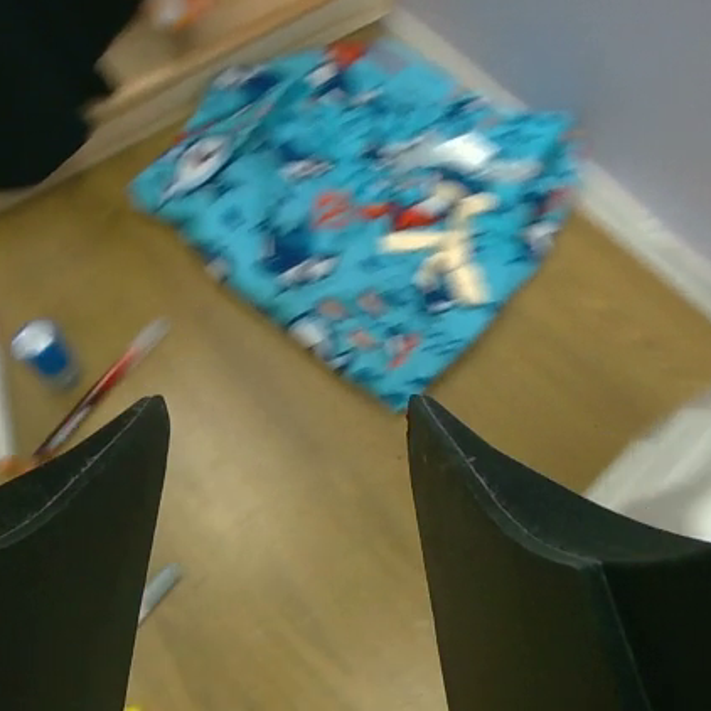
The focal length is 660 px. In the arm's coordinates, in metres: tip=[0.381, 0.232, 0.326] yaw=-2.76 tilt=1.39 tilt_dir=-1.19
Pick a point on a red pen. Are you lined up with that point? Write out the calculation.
Red pen: at (149, 337)
Going straight down, the gripper lands at: (286, 596)
Error right in the image: about -0.103 m
Error up in the image: about 0.177 m
Image right, in the arm's axes = (cos(yaw), sin(yaw)) = (cos(-2.76), sin(-2.76)) = (-0.928, -0.372)
Image up, in the arm's axes = (-sin(yaw), cos(yaw)) = (0.372, -0.928)
Move = error right * image right + error up * image up = -0.103 * (-0.928, -0.372) + 0.177 * (0.372, -0.928) = (0.161, -0.126) m
Target = tip + move = (0.381, 0.232) + (0.161, -0.126) = (0.542, 0.106) m
Distance to move = sqrt(0.161^2 + (-0.126)^2) = 0.204 m
Lined up (within 0.02 m)? 0.204 >= 0.02, so no
